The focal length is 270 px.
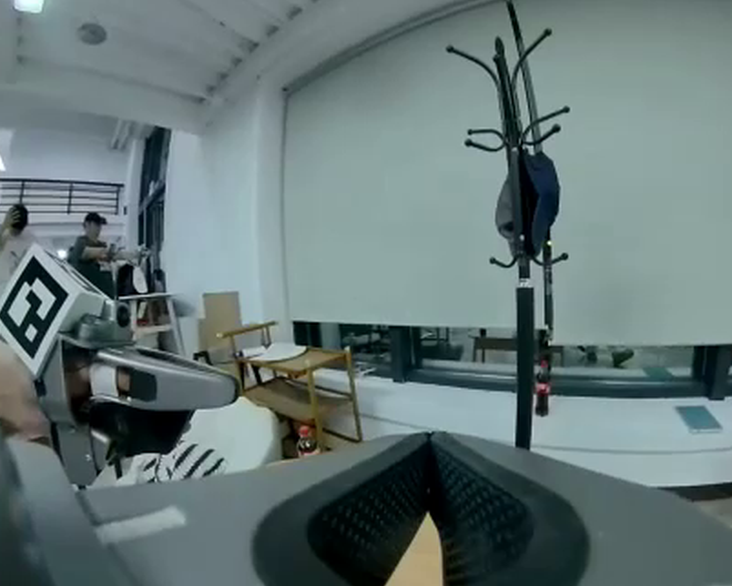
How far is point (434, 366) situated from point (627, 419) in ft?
3.538

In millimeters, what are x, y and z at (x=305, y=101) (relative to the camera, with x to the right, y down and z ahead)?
(-519, -1444, 1893)

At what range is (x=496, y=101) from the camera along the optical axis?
1.081 m

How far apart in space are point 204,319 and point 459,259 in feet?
7.816

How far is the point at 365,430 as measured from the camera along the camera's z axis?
146.5 cm

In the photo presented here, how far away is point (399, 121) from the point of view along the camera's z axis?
1411mm

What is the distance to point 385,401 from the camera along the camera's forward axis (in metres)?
1.409

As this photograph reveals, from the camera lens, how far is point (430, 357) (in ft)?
5.683

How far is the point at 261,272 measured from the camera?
1966 millimetres

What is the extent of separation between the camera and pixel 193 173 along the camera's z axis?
270.3 cm

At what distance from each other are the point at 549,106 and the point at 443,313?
113.6 cm

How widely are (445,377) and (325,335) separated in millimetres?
1200

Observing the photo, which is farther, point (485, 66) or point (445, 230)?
point (445, 230)

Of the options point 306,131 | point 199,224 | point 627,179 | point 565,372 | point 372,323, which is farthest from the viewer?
point 199,224

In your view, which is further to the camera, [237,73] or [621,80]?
[237,73]

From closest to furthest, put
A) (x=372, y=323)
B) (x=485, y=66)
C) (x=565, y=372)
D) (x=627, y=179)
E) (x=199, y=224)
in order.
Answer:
(x=485, y=66), (x=627, y=179), (x=565, y=372), (x=372, y=323), (x=199, y=224)

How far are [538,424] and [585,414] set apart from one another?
0.226m

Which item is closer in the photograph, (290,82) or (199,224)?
(290,82)

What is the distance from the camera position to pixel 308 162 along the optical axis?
73.76 inches

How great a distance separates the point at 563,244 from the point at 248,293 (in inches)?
80.53

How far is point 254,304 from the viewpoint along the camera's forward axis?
80.22 inches

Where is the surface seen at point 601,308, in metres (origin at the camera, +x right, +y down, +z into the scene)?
(0.967, 0.067, 0.880)

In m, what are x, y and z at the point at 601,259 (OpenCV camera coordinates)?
(0.956, -0.144, 0.868)
